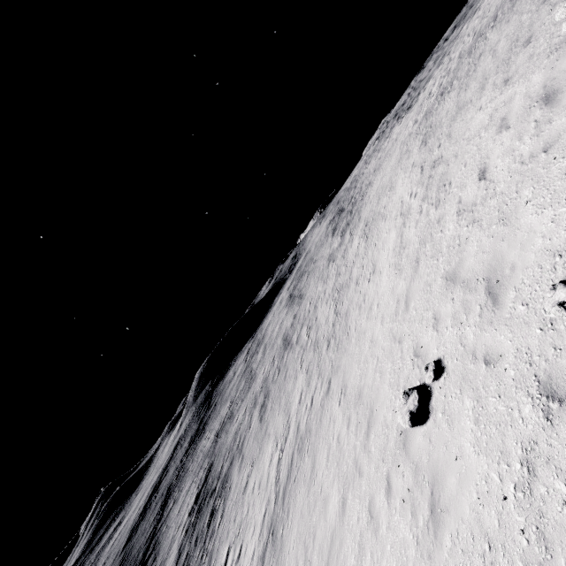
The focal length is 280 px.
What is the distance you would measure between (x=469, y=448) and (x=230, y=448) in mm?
36661

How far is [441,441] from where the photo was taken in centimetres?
565

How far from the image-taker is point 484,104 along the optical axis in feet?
31.4

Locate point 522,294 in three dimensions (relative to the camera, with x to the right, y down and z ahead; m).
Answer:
(4.07, 0.19, 4.82)

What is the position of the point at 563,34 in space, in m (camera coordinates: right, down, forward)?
(6.31, -5.59, 6.36)

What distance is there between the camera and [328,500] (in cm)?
1055

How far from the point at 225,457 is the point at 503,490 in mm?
37847

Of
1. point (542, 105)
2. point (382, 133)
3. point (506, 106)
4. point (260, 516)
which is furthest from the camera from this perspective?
point (382, 133)

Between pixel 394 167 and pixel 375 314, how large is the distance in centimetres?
1623

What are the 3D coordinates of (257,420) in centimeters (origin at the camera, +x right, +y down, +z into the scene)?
(-271, 1478, 3042)

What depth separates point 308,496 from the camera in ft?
41.8

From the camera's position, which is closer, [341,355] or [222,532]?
[341,355]

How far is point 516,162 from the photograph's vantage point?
20.8ft

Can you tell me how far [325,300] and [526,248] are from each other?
829 inches

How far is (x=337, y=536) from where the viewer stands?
8938 mm

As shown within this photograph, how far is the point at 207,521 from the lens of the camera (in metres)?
30.0

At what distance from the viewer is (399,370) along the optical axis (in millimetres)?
8539

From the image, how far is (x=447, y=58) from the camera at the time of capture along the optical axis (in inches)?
1049

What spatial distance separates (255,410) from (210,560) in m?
12.9

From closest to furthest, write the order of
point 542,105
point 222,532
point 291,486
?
point 542,105, point 291,486, point 222,532

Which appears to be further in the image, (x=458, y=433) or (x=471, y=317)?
(x=471, y=317)

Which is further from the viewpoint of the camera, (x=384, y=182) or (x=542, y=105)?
(x=384, y=182)

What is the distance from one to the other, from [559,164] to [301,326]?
90.6ft
